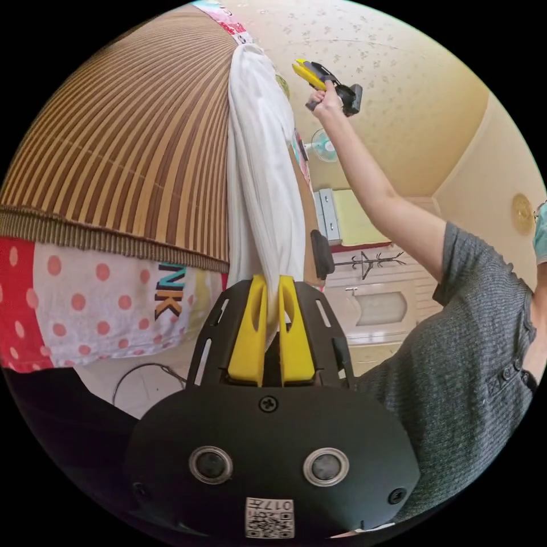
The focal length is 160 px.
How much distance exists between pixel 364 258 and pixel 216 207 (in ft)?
10.99

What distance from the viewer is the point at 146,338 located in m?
0.12

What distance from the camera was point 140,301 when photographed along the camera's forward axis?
0.11 metres

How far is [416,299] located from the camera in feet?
8.67

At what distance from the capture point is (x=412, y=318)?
2.65 meters

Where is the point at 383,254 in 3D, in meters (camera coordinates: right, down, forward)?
(2.208, -0.511, 2.862)

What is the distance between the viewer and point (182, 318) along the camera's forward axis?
15.8 cm

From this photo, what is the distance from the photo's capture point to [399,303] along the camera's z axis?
2771mm

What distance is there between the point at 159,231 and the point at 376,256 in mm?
3553

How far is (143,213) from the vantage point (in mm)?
98

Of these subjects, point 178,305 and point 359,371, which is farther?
point 359,371

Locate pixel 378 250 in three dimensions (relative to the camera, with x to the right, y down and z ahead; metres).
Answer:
(2.115, -0.605, 2.891)

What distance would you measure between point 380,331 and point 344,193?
9.685 ft

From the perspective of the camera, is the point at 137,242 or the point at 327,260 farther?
the point at 327,260

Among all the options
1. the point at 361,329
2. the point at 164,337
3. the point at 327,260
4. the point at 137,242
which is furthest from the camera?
the point at 361,329

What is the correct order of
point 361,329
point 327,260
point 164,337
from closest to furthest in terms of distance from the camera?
point 164,337 < point 327,260 < point 361,329

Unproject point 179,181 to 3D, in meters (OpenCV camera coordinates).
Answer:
(-0.101, -0.103, 0.132)

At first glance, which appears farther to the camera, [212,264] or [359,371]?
[359,371]

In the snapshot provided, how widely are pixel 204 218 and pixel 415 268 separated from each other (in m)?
3.95

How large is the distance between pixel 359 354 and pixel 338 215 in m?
2.44

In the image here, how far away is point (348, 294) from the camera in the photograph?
3.14 metres

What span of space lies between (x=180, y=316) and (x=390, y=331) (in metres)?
3.80

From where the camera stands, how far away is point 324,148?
58.75 inches
